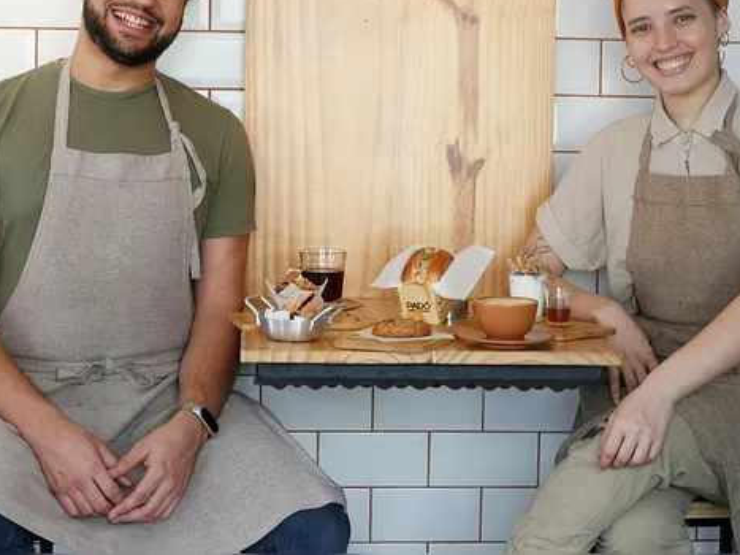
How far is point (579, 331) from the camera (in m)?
2.256
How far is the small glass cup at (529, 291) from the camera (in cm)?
229.9
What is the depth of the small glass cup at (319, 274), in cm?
239.6
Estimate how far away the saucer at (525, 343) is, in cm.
212.2
